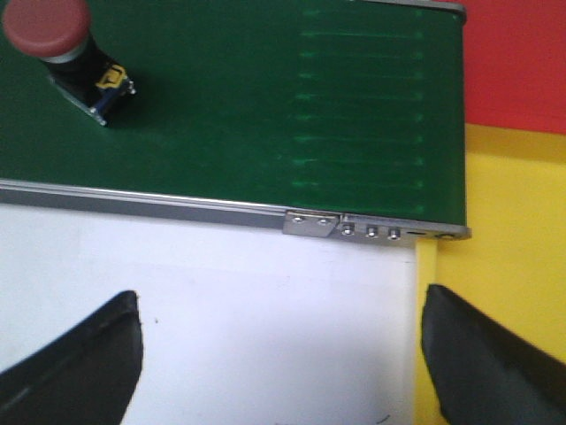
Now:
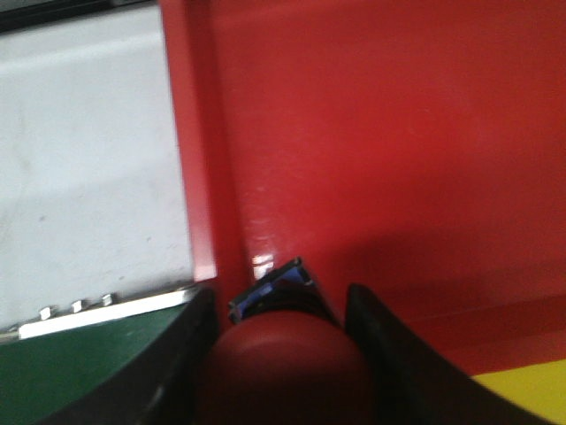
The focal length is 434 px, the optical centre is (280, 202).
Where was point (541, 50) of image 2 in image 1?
out of view
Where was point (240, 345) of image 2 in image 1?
moved
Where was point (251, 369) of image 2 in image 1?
out of view
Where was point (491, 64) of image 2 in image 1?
out of view
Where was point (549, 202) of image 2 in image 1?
out of view
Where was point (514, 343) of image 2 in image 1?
out of view
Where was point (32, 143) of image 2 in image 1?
out of view
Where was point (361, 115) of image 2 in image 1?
out of view
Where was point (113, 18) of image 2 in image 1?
out of view
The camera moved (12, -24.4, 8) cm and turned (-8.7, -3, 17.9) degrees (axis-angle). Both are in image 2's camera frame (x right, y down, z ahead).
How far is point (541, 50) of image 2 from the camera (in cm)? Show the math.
Same point in image 1: out of view, so can't triangulate
Depth by eye ≈ 25.1 cm
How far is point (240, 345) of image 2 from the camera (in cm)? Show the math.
Same point in image 1: it moved, so can't triangulate
Depth by eye ≈ 8.2 cm
